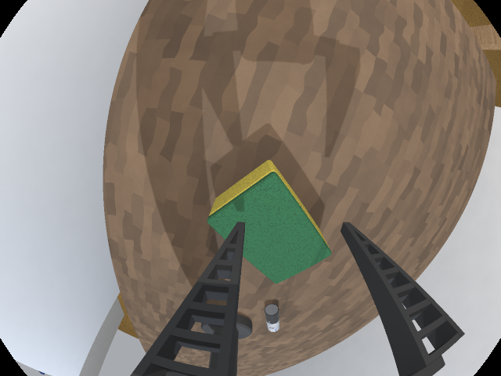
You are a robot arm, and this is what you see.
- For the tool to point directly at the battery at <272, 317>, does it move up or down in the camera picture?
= down
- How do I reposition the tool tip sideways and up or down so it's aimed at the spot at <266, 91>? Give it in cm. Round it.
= 2 to the left / 9 up
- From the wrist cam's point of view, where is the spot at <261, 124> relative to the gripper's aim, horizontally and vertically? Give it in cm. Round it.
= 2 to the left / 6 up
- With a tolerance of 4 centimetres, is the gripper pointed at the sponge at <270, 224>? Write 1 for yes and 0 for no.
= 1
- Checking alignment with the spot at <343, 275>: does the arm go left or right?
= right
